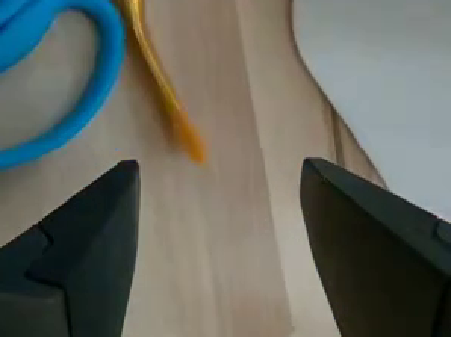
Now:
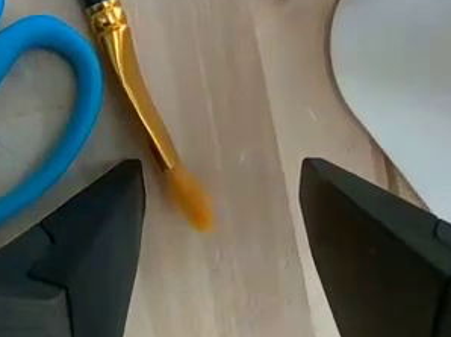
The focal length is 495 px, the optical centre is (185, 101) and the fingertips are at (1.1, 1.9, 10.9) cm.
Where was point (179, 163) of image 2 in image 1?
[182, 111]
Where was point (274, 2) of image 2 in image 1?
out of view
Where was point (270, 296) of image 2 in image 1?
[246, 217]
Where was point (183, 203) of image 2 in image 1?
[185, 146]
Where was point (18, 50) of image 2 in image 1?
[56, 11]
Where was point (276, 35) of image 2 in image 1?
[250, 2]
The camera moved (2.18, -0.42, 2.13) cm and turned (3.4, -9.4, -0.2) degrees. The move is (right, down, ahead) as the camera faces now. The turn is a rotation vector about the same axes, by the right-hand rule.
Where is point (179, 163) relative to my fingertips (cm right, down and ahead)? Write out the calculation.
Match in image 1: (182, 111)
Lens distortion: small
With the camera's turn undone = (182, 111) rotated by (-3.4, 9.4, 0.2) degrees = (264, 141)
Disparity in x = 264 - 179 = 85 px
Pixels from centre = 264 - 185 = 79 px
Depth = (focal length · move right - pixels from centre · move ahead) / disparity = (495 · 2.18 - 79 · 2.13) / 85 = (1079.1 - 168.27) / 85 = 910.83 / 85 = 10.7 cm
Right of the camera = (x - centre x) · depth / focal length = (179 - 185) · 10.7 / 495 = -0.1 cm
Down from the camera = (y - centre y) · depth / focal length = (163 - 101) · 10.7 / 495 = 1.3 cm
Offset = (right, down, depth) - fingertips = (-0.1, 1.3, 10.7) - (1.1, 1.9, 10.9) = (-1.2, -0.6, -0.2) cm
Would the fingertips close on that exact spot? yes
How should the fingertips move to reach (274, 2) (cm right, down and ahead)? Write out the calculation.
Match in image 1: out of view, so can't triangulate
Depth ≈ 13.0 cm
Right of the camera = (x - centre x) · depth / focal length = (274 - 185) · 13.0 / 495 = 2.3 cm
Down from the camera = (y - centre y) · depth / focal length = (2 - 101) · 13.0 / 495 = -2.6 cm
Offset = (right, down, depth) - fingertips = (2.3, -2.6, 13.0) - (1.1, 1.9, 10.9) = (1.2, -4.5, 2.1) cm
Would the fingertips close on that exact spot? no
